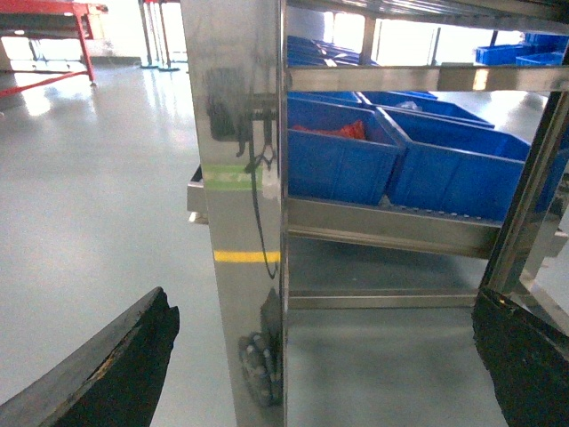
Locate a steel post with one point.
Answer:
(236, 205)

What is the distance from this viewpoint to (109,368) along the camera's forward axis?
6.9 cm

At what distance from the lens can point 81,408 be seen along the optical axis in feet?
0.20

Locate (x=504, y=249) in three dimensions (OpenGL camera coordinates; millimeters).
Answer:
(518, -69, -865)

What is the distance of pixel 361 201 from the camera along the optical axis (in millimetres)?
929

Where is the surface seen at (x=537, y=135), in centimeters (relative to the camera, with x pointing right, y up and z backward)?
(51.8, 18.0, -74.8)

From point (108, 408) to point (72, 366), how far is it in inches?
0.43

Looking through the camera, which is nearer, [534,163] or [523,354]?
[523,354]

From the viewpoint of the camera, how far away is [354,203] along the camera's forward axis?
0.93m

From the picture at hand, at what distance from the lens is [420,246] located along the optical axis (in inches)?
37.01

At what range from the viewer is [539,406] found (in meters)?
0.08

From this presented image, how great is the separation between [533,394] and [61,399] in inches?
3.70

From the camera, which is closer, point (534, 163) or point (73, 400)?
point (73, 400)

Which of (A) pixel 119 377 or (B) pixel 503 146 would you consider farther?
(B) pixel 503 146

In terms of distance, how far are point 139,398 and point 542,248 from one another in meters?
0.96

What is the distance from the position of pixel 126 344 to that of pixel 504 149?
1364 mm

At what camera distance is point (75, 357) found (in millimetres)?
72

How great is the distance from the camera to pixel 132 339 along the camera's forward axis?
0.08 m
